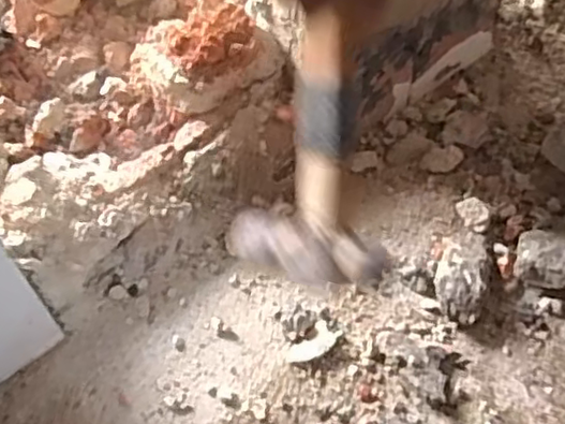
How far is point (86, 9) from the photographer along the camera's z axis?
0.739 m

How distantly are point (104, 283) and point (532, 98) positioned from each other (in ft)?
1.542

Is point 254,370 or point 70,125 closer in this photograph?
point 254,370

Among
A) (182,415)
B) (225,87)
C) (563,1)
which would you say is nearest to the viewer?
(182,415)

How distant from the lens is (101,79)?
705mm

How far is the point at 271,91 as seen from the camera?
2.132 ft

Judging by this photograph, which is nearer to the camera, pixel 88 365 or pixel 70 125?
pixel 88 365

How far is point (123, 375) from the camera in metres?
0.570

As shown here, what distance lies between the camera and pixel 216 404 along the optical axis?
1.811 ft

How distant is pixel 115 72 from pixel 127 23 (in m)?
0.070

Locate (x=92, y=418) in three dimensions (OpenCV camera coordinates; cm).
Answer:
(-15.2, 16.4, 55.0)

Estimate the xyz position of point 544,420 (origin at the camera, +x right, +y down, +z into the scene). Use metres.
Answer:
(0.201, 0.160, 0.541)

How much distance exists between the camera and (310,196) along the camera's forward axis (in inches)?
16.11

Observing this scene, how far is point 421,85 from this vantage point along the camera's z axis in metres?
0.713

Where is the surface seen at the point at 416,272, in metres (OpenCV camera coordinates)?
(0.116, 0.052, 0.602)

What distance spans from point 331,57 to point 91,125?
1.070 ft

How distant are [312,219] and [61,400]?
0.955 ft

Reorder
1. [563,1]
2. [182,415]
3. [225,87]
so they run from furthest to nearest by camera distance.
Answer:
[563,1]
[225,87]
[182,415]

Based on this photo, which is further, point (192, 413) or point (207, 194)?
point (207, 194)

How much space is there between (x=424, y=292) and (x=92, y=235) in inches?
11.37

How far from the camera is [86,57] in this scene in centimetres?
71.4

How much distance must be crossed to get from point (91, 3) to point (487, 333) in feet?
1.733

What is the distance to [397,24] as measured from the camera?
62.3 cm
